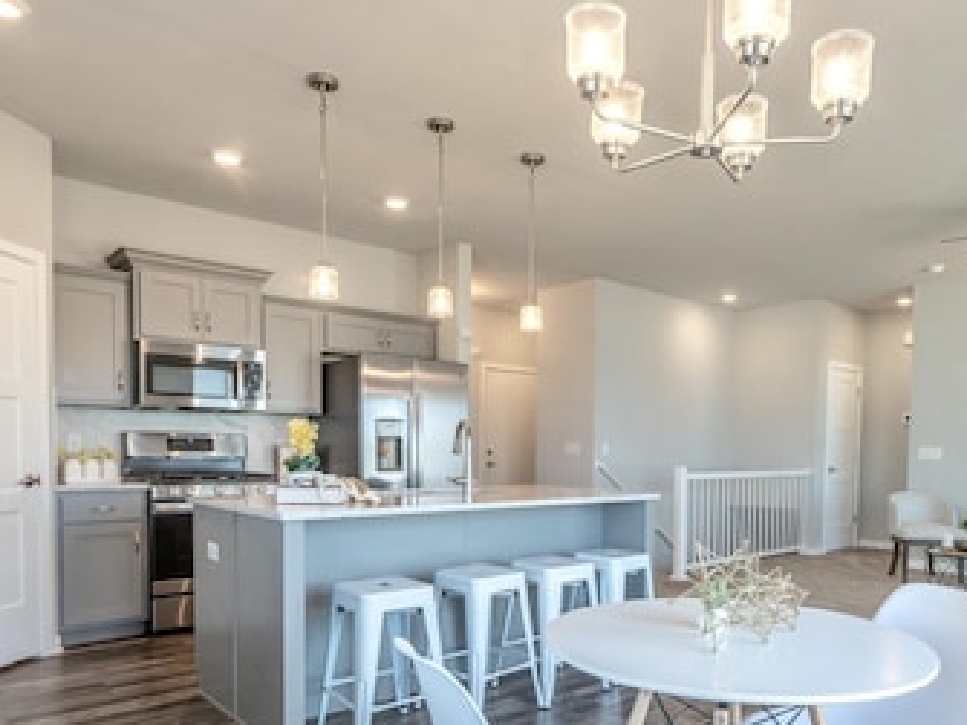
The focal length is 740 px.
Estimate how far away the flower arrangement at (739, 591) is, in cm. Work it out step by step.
Opposite edges: (687, 594), (806, 594)
Actual size ≈ 28.1 cm
Apparent size = 806 - 687 = 119 px
Distance = focal length · actual size / apparent size = 740 · 28.1 / 119 = 174.7 cm
